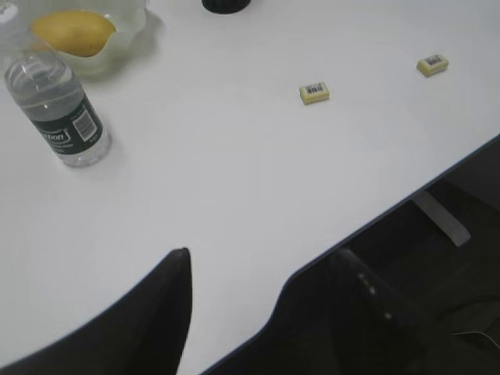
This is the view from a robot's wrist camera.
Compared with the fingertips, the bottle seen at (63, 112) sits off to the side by 0.18 m to the left.
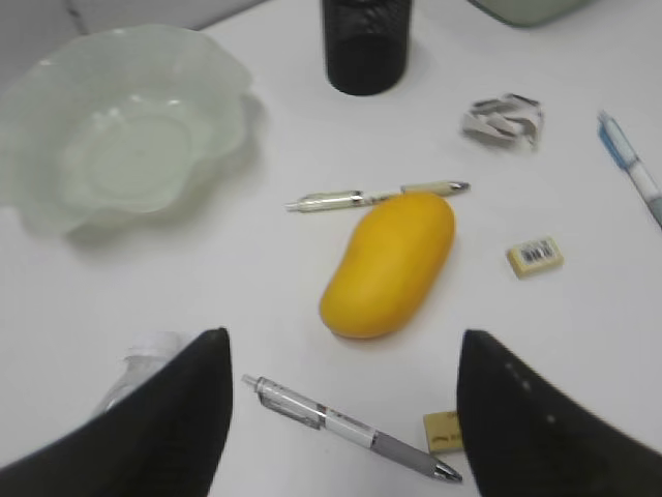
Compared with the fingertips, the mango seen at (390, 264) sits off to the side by 0.03 m to the right.
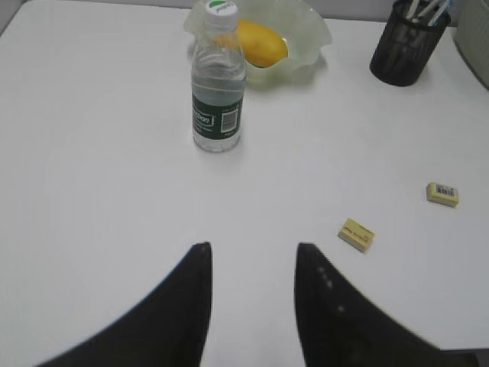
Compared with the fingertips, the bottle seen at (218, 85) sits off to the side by 0.03 m to the left.
